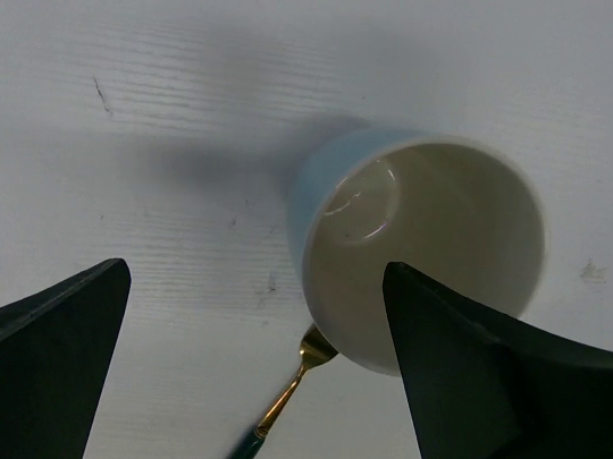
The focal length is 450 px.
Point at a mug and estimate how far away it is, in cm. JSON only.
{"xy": [425, 240], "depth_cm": 21.0}
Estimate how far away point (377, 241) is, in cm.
23.4
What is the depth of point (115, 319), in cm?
13.7
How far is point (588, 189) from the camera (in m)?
0.248
